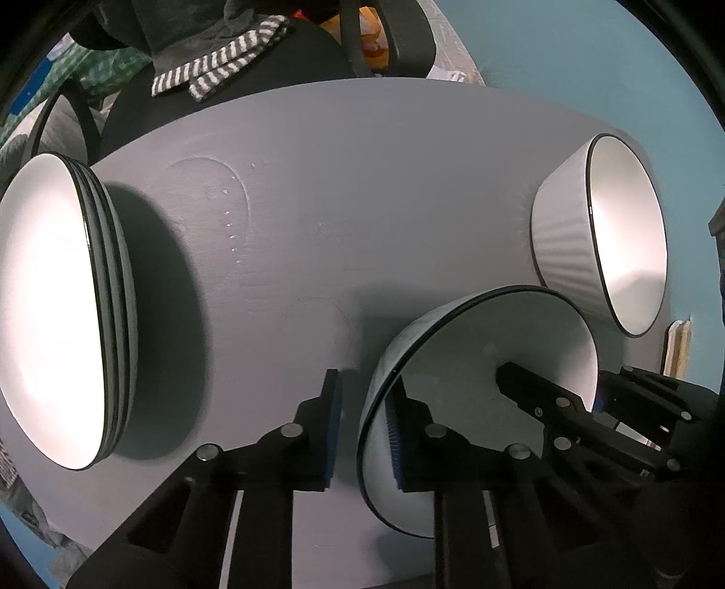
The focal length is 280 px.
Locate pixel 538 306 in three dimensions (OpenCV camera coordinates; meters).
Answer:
(0.069, 0.000, 0.093)

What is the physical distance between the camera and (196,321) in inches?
4.66

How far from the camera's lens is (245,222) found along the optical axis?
117 mm

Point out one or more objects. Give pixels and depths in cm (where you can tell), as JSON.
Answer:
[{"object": "striped cloth", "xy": [222, 59]}, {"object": "grey table", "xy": [340, 204], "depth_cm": 12.3}, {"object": "small white bowl", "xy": [490, 363], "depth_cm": 12.9}, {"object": "large ribbed bowl", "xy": [567, 236], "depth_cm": 9.9}]

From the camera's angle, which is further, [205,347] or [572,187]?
[205,347]

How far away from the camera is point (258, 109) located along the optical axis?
0.364 ft

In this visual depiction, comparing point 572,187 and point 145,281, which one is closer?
point 572,187

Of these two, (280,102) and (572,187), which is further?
(280,102)

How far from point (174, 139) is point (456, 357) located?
0.620 feet

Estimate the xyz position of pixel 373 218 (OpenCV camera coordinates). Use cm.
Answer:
(0.6, -4.1, 12.5)

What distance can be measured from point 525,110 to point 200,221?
0.695 feet

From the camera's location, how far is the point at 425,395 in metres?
0.132

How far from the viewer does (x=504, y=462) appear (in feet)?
0.212

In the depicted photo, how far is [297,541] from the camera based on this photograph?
13.9 cm

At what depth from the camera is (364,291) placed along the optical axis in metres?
0.128

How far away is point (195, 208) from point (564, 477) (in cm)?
18.5

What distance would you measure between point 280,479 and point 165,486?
0.036 metres

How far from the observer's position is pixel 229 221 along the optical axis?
0.381 feet
